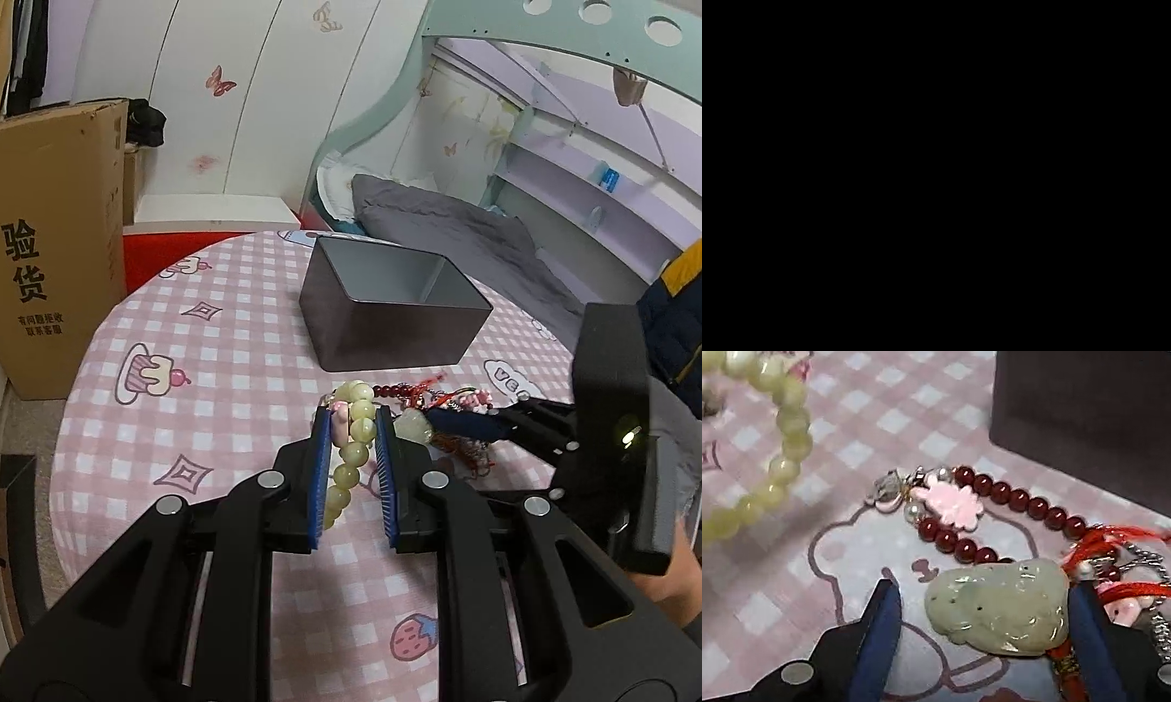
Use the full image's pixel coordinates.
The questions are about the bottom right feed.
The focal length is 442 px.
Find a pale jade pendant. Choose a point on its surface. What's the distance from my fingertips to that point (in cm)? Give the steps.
Where the fingertips would meet: pixel (985, 604), depth ≈ 12.9 cm
Pale jade pendant: pixel (1002, 606), depth ≈ 12.3 cm
Forward = object depth − fingertip depth = 12.3 − 12.9 = -0.6 cm
Right of the fingertips ≈ 0.5 cm
Down from the fingertips ≈ -0.1 cm
Total distance = √(forward² + right² + down²) = √((-0.6)² + 0.5² + (-0.1)²) = 0.8 cm
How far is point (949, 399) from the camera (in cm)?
19.9
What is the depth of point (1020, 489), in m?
0.161
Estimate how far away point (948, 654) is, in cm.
12.3
